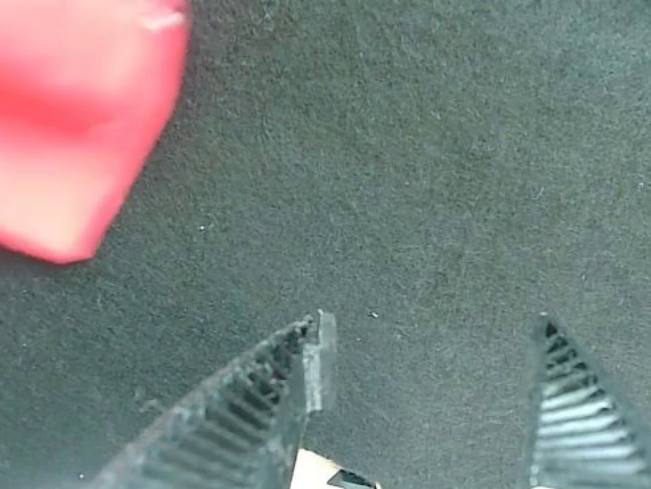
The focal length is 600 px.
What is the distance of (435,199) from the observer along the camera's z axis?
0.666 ft

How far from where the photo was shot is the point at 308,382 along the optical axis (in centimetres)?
12.3

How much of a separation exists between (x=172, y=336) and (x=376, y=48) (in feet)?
0.396

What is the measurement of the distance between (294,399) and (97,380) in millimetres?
132

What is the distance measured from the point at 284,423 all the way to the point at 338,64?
0.413ft

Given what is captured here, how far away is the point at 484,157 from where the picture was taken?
0.654ft

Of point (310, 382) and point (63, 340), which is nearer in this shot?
point (310, 382)

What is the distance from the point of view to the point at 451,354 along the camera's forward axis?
0.216 meters

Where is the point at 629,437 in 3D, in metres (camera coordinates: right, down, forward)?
(0.046, 0.029, 0.091)

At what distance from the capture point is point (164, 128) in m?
0.199

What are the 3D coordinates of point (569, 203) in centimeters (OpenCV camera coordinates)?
(8.3, -1.4, 20.2)

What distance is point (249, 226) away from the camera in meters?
0.206

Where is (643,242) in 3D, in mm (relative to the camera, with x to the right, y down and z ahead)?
(110, -1, 205)

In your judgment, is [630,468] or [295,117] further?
[295,117]

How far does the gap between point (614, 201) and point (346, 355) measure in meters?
0.107

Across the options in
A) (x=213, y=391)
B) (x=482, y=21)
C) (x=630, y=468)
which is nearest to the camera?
(x=630, y=468)

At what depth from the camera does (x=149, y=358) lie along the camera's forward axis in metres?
0.218

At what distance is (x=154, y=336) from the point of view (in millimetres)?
216

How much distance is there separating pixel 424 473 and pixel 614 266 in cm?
10.2

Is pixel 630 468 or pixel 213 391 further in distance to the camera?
pixel 213 391

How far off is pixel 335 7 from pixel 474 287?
0.343ft

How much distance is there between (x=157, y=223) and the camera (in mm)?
207

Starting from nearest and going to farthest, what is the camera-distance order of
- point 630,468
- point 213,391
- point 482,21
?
point 630,468 < point 213,391 < point 482,21
